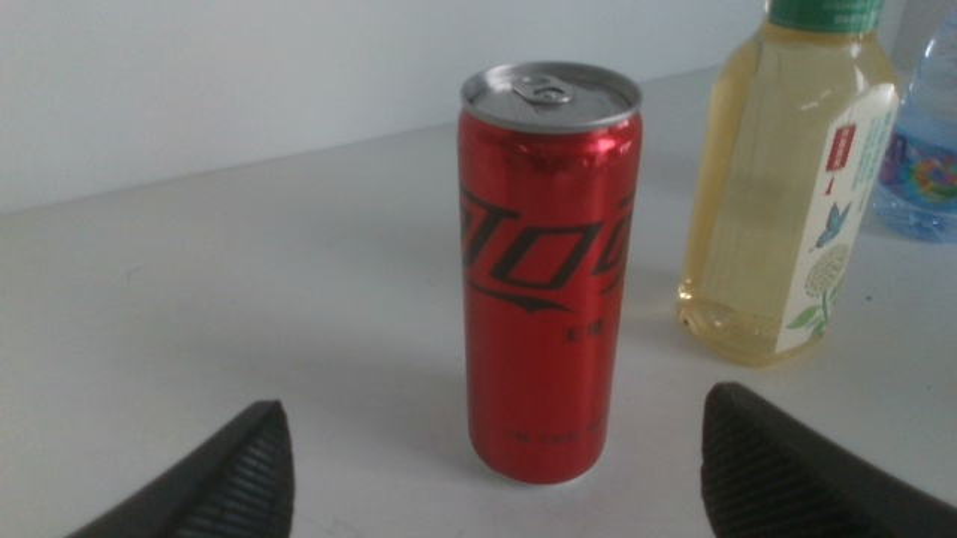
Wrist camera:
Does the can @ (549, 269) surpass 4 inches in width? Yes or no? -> No.
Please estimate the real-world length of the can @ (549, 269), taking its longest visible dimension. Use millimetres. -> Best guess, 155 millimetres.
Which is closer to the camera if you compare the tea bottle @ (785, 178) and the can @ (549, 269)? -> The nearer one is the can.
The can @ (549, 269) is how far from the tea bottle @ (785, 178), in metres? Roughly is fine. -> It comes to 0.13 metres.
